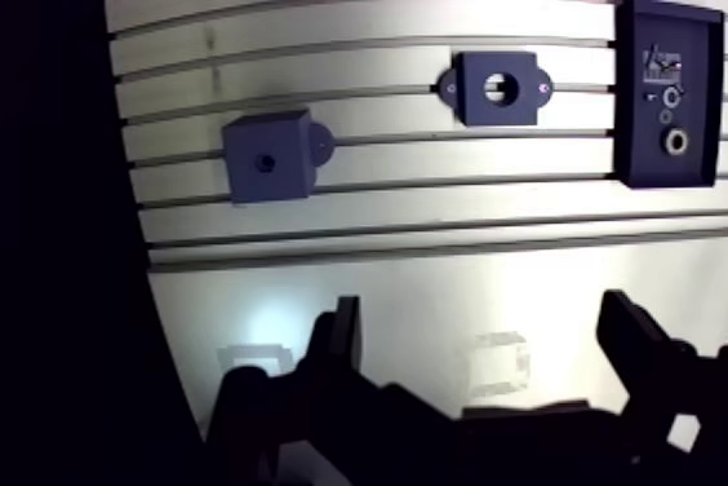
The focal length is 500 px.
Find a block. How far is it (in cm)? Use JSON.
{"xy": [284, 141], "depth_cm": 43.0}
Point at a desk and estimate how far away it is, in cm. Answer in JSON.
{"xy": [431, 259], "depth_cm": 54.4}
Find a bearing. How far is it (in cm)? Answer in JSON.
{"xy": [678, 140], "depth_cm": 49.7}
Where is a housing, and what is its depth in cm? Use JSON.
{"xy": [470, 102], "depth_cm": 46.5}
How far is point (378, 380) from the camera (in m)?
0.607
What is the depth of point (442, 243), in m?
0.551
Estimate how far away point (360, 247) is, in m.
0.550
